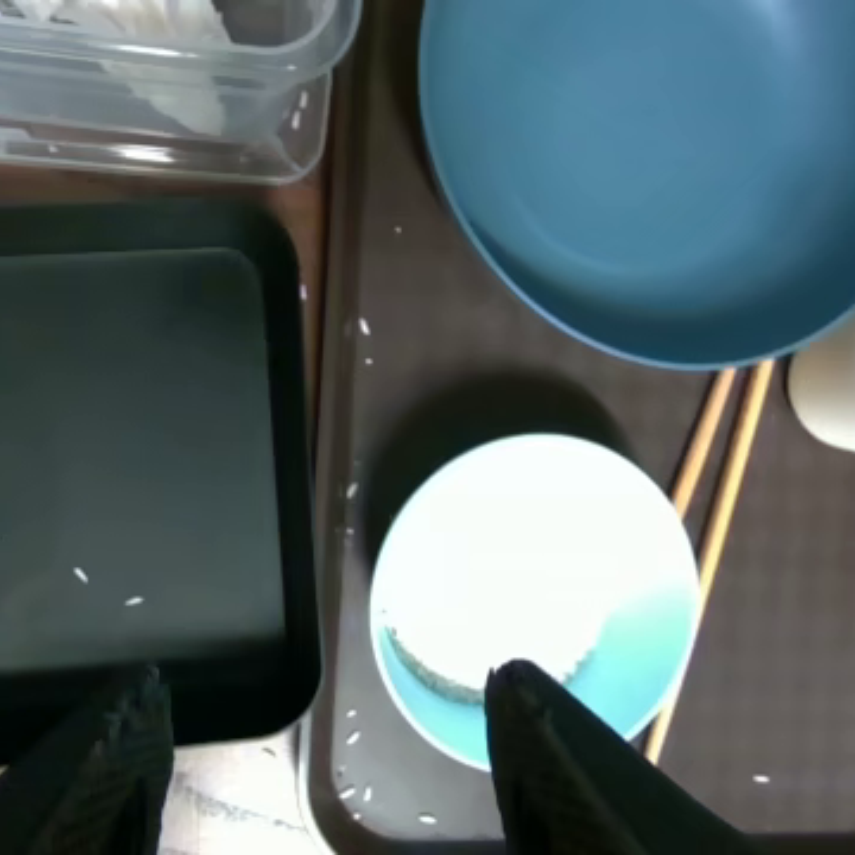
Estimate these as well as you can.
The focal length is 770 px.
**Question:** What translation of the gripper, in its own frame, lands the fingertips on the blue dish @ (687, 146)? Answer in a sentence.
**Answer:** Move the gripper 15.2 centimeters to the right, 3.8 centimeters up and 26.7 centimeters forward.

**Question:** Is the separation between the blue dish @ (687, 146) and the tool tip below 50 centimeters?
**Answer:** yes

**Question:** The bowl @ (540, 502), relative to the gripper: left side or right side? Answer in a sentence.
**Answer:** To reach the bowl @ (540, 502), the hand has to go right.

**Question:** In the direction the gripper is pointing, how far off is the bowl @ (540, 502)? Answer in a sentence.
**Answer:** For the fingertips to be even with the bowl @ (540, 502), the arm must advance 18.5 centimeters.

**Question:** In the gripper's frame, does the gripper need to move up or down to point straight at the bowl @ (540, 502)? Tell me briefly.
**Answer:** Move down.

